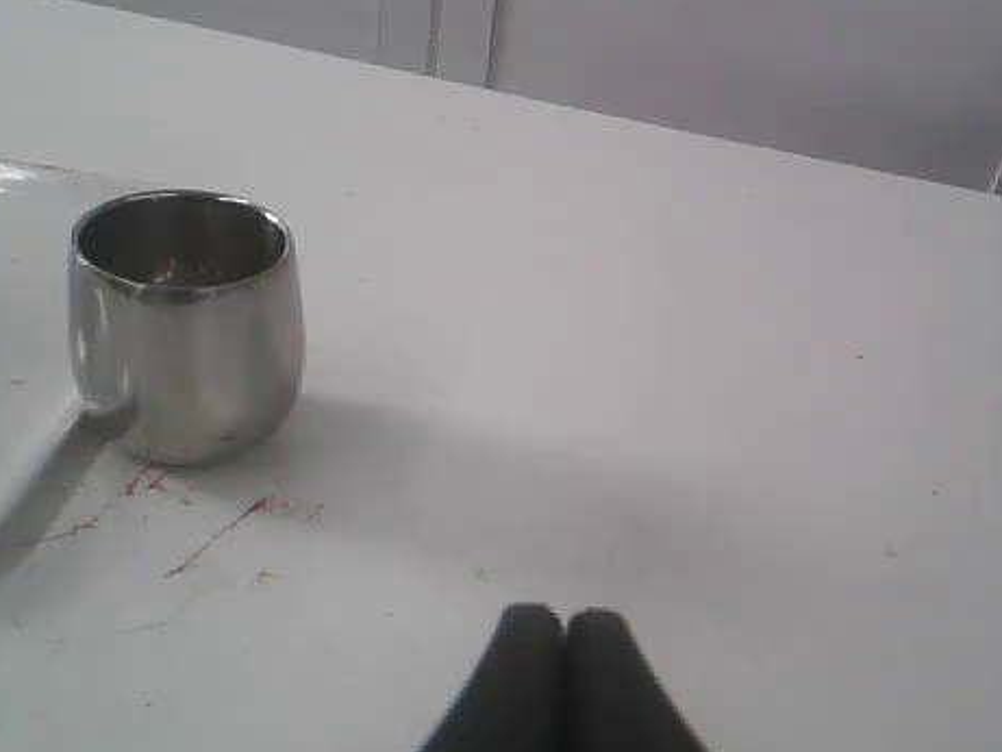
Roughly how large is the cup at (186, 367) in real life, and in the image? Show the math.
Real size ≈ 9.8 cm
Opposite edges: (186, 190), (186, 466)
Apparent size = 466 − 190 = 276 px
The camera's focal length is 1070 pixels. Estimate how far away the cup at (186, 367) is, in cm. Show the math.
Depth = focal length × real size / apparent size = 1070 × 9.8 / 276 = 38.0 cm
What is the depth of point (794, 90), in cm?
106.2
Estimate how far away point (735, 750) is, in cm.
32.1
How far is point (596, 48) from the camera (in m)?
1.06
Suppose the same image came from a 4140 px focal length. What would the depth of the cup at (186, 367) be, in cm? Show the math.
Depth = focal length × real size / apparent size = 4140 × 9.8 / 276 = 147.0 cm
